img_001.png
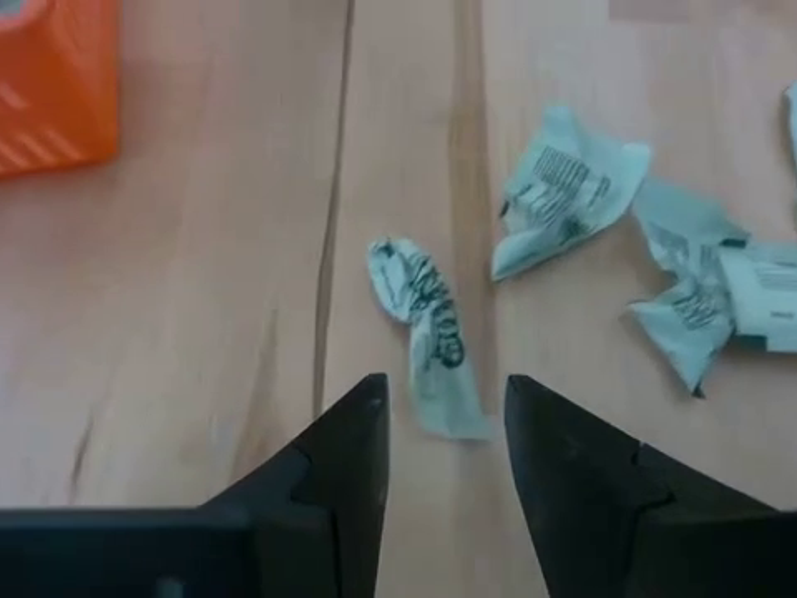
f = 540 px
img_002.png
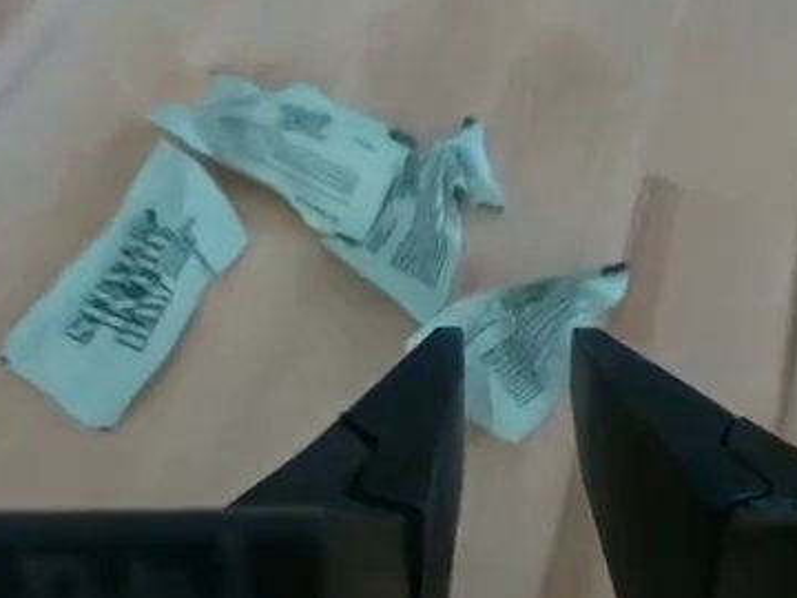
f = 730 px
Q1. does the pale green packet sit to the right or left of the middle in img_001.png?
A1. Right

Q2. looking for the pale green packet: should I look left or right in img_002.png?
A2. Left

